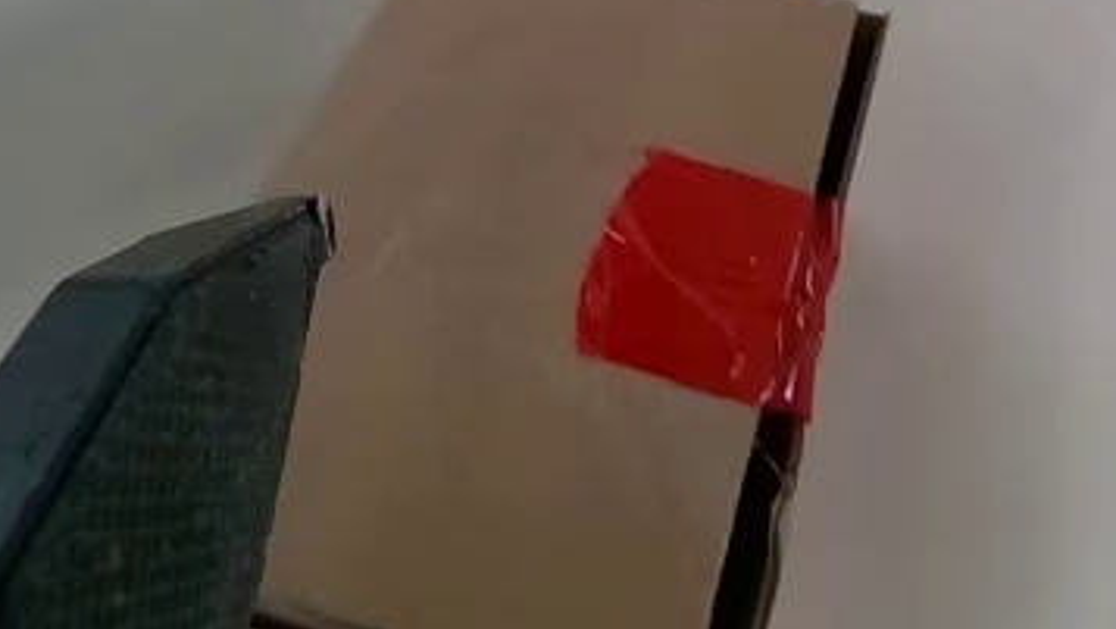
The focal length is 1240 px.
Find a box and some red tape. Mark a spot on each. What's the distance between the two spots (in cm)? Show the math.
Box: at (583, 145), depth ≈ 21.5 cm
Red tape: at (708, 280), depth ≈ 19.7 cm
Difference in the image plane ≈ 3.0 cm
Depth difference = 21.5 - 19.7 = 1.8 cm
Straight-line distance = √(difference in the image plane² + depth difference²) = √(3.0² + 1.8²) = 3.5 cm
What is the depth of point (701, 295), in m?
0.195
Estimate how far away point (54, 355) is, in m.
0.069
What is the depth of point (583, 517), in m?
0.170
